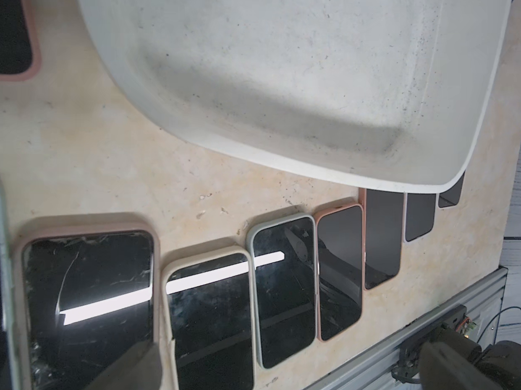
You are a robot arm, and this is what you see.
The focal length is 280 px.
The distance from the camera to the phone at <340, 223> is 31.0 cm.
Tip to tip, the phone at <340, 223> measures about 14.8 cm.
